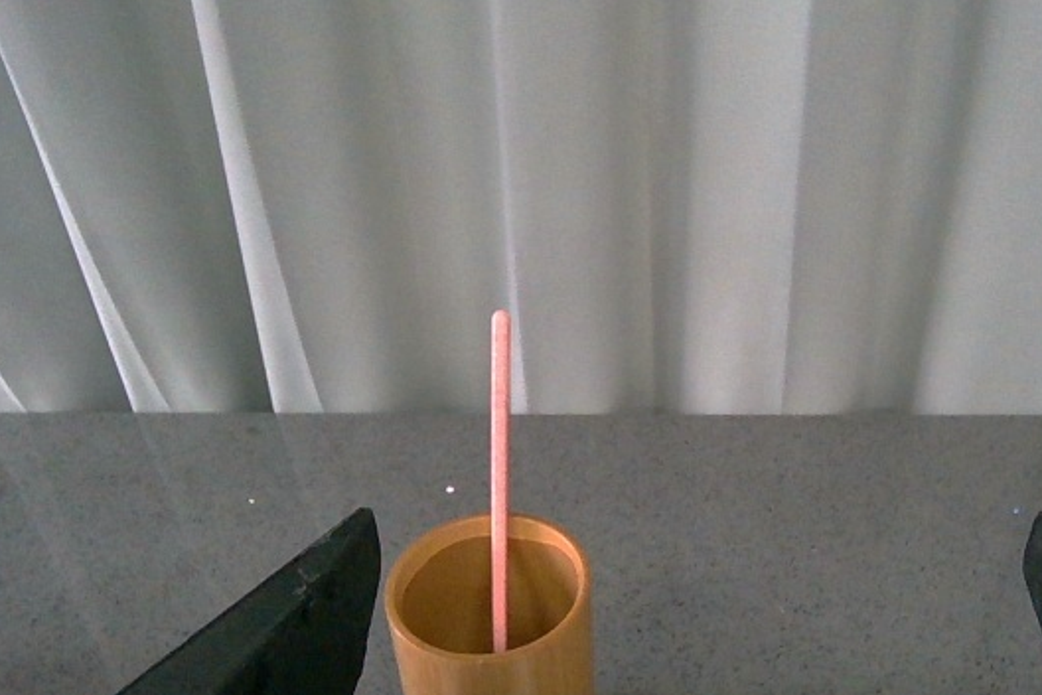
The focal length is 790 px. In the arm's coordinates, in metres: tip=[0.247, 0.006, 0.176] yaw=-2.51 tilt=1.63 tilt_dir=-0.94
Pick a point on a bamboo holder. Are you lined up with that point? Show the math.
Bamboo holder: at (490, 674)
Spot straight below the gripper: below the image
Offset right in the image ~ -0.060 m
Offset up in the image ~ 0.119 m
Image right, in the arm's axes = (cos(yaw), sin(yaw)) = (cos(-2.51), sin(-2.51)) = (-0.807, -0.590)
Image up, in the arm's axes = (-sin(yaw), cos(yaw)) = (0.590, -0.807)
Move = offset right * image right + offset up * image up = -0.060 * (-0.807, -0.590) + 0.119 * (0.590, -0.807) = (0.119, -0.061) m
New position = tip + move = (0.247, 0.006) + (0.119, -0.061) = (0.366, -0.055) m
Distance to move = sqrt(0.119**2 + (-0.061)**2) = 0.134 m
Lined up (within 0.02 m)? 0.134 >= 0.02, so no
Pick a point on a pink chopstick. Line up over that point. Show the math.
Pink chopstick: at (496, 464)
Spot straight below the gripper: below the image
Offset right in the image ~ -0.066 m
Offset up in the image ~ 0.198 m
Image right, in the arm's axes = (cos(yaw), sin(yaw)) = (cos(-2.51), sin(-2.51)) = (-0.807, -0.590)
Image up, in the arm's axes = (-sin(yaw), cos(yaw)) = (0.590, -0.807)
Move = offset right * image right + offset up * image up = -0.066 * (-0.807, -0.590) + 0.198 * (0.590, -0.807) = (0.170, -0.121) m
New position = tip + move = (0.247, 0.006) + (0.170, -0.121) = (0.417, -0.115) m
Distance to move = sqrt(0.170**2 + (-0.121)**2) = 0.209 m
Lined up to begin with (within 0.02 m)? 0.209 >= 0.02, so no
